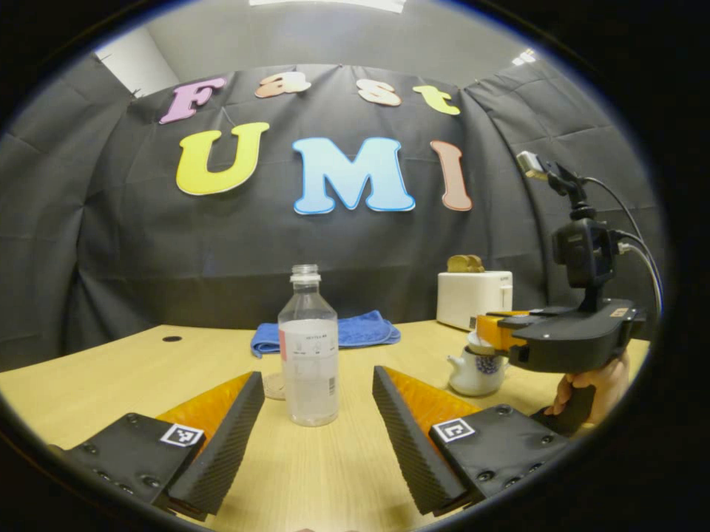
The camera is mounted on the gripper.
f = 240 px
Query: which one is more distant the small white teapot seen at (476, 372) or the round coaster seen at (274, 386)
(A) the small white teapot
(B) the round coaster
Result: B
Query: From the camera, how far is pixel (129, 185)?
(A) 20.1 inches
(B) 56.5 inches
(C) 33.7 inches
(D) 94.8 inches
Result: A
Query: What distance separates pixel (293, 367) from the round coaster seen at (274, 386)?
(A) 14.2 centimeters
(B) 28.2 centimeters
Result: A
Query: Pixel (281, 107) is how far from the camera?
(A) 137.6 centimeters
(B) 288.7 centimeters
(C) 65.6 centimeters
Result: C
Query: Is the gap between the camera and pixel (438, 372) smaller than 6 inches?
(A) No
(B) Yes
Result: A
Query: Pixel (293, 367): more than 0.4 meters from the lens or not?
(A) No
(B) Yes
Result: A
